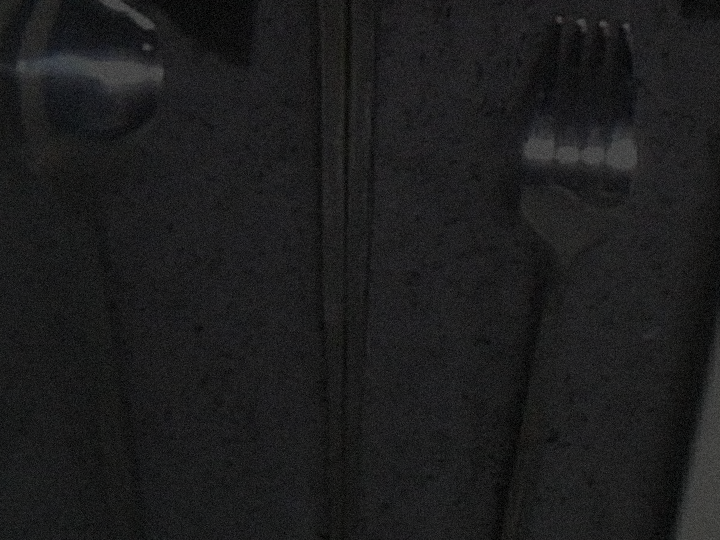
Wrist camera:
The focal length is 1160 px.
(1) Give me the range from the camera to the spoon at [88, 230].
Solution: approximately 28 cm
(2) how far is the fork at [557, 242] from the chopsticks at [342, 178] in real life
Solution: approximately 5 cm
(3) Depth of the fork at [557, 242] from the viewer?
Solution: approximately 27 cm
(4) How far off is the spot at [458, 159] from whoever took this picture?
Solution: approximately 26 cm
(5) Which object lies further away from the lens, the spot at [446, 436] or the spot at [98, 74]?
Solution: the spot at [446, 436]
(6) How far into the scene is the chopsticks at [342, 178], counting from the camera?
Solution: approximately 27 cm
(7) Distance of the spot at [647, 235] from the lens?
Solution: approximately 27 cm
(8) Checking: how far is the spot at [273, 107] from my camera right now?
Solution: approximately 26 cm
